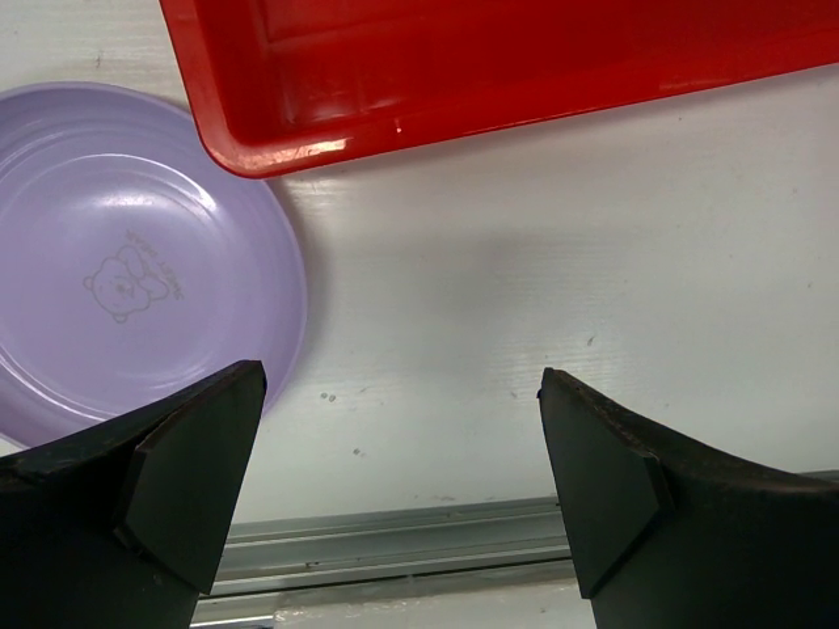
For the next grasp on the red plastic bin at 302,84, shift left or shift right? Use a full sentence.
The red plastic bin at 302,84 is positioned to the gripper's left.
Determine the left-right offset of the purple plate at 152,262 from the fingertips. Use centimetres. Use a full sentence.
To line the gripper up with the purple plate at 152,262, it needs to move 13.9 centimetres to the left.
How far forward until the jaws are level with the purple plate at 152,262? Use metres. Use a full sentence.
In the pointing direction, the distance still to close between the jaws and the purple plate at 152,262 is 0.116 metres.
